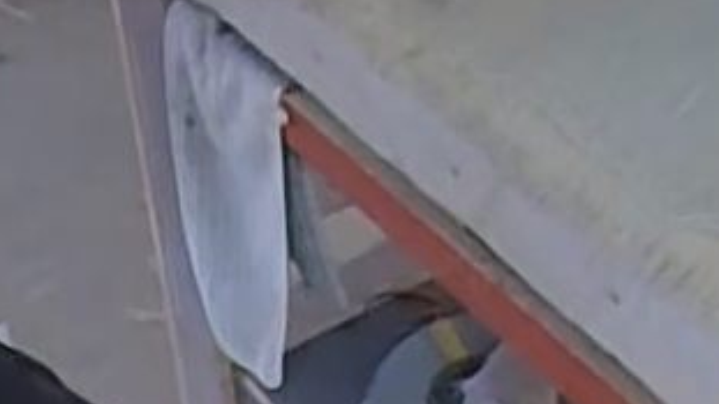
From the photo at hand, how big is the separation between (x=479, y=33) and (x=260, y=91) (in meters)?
0.327

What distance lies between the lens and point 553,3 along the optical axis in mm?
907

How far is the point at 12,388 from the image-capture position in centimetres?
39.8

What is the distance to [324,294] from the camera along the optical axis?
1.557 metres

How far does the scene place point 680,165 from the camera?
81.5cm

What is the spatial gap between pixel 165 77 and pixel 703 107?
21.74 inches

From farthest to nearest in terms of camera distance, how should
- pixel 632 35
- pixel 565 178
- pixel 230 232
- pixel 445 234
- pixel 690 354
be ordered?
pixel 230 232 → pixel 445 234 → pixel 632 35 → pixel 565 178 → pixel 690 354

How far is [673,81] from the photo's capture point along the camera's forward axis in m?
0.888

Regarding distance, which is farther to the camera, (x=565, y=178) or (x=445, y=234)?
(x=445, y=234)

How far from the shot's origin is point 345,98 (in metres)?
1.002

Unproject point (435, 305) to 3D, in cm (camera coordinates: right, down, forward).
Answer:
(8.2, 11.2, 153.6)

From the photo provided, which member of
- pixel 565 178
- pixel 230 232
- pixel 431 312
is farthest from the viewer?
pixel 431 312

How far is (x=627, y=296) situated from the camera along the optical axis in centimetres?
78.9

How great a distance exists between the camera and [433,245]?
3.493 feet

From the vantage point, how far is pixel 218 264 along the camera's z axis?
134.0cm

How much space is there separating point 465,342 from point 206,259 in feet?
1.006

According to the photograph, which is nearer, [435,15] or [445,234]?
[435,15]

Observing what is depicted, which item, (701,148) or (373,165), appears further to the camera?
(373,165)

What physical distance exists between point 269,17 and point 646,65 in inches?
11.03

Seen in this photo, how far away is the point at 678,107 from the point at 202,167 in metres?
0.539

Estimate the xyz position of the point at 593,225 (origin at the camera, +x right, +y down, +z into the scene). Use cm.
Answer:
(13.1, 1.3, 79.1)

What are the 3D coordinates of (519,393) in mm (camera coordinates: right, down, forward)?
(156, 188, 1387)

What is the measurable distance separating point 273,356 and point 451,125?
1.786 feet
